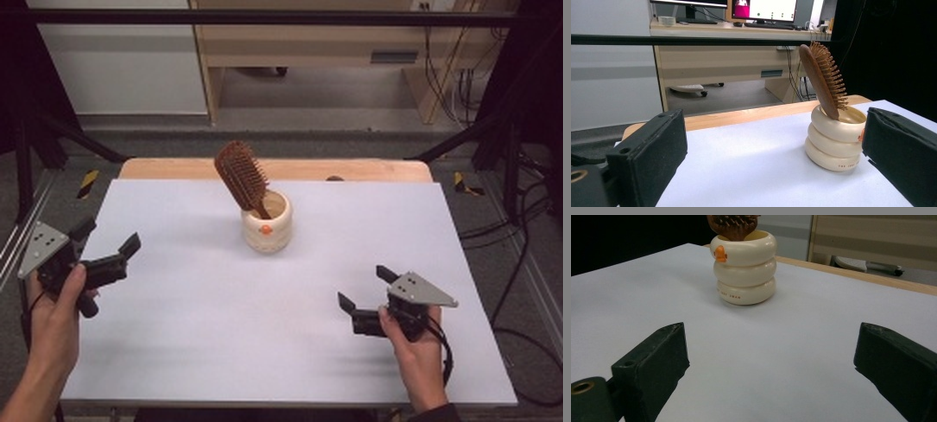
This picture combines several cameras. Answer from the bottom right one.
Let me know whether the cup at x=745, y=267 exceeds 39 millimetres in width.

yes

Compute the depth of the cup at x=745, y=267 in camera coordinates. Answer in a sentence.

The estimated depth of the cup at x=745, y=267 from the camera is 10.5 inches.

